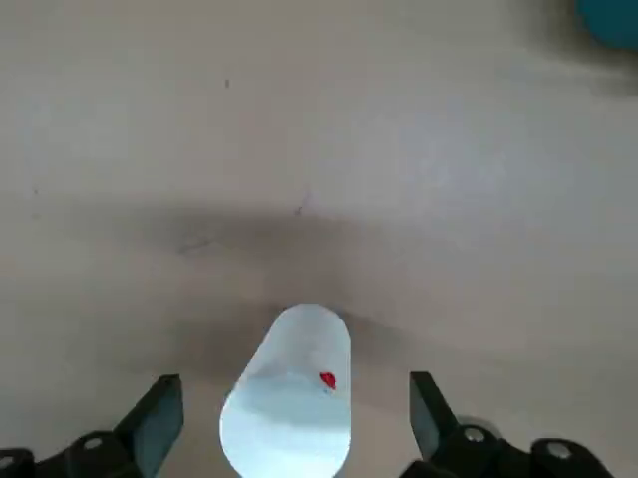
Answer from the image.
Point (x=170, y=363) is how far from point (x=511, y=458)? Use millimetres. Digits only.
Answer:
255
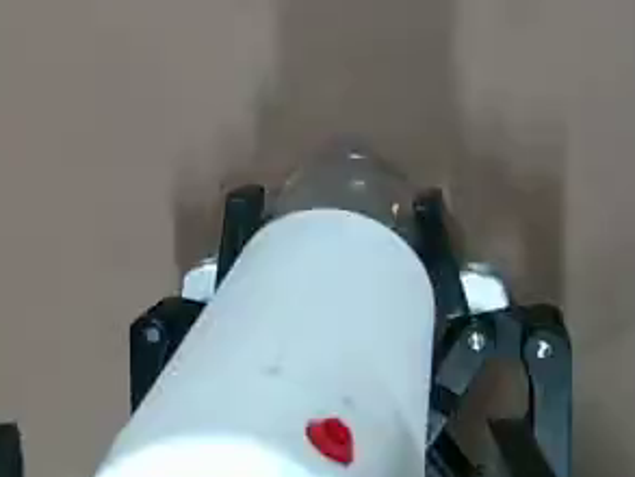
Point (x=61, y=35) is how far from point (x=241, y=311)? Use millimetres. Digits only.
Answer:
165
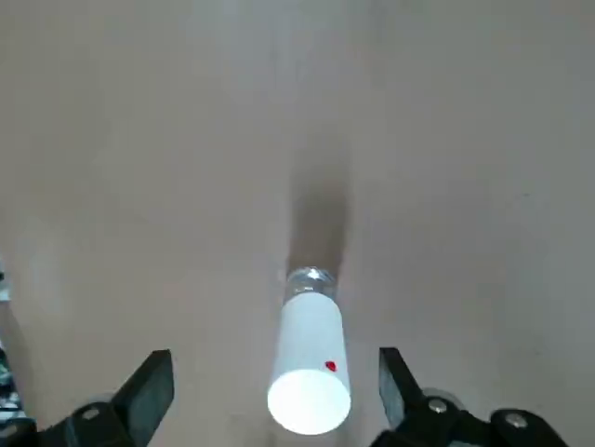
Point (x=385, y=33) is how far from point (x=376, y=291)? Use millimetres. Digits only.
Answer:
275
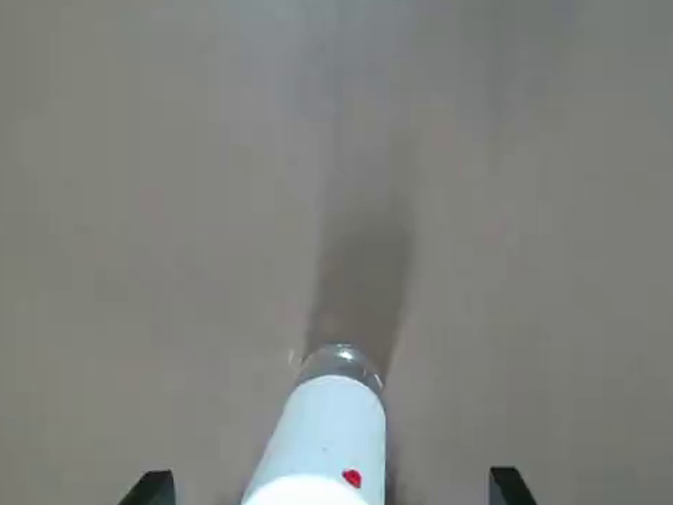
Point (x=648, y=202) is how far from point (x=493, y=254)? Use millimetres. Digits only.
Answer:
107
